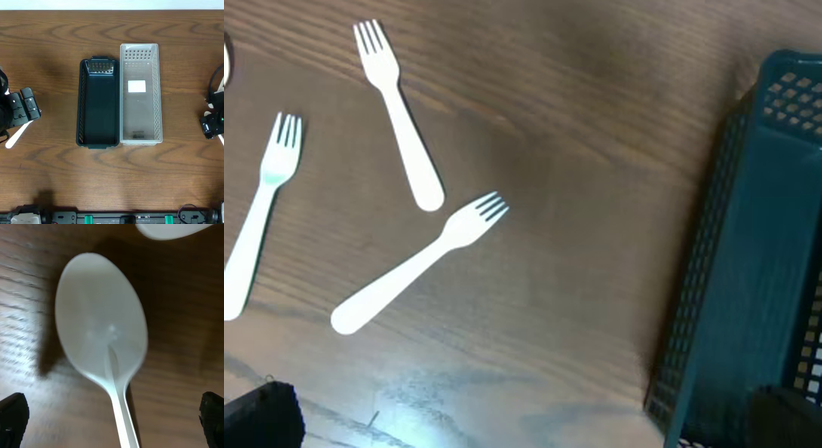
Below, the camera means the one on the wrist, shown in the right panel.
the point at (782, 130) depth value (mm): 411
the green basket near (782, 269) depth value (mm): 399
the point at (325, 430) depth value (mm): 350
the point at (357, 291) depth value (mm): 365
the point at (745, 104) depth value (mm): 356
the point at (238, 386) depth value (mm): 349
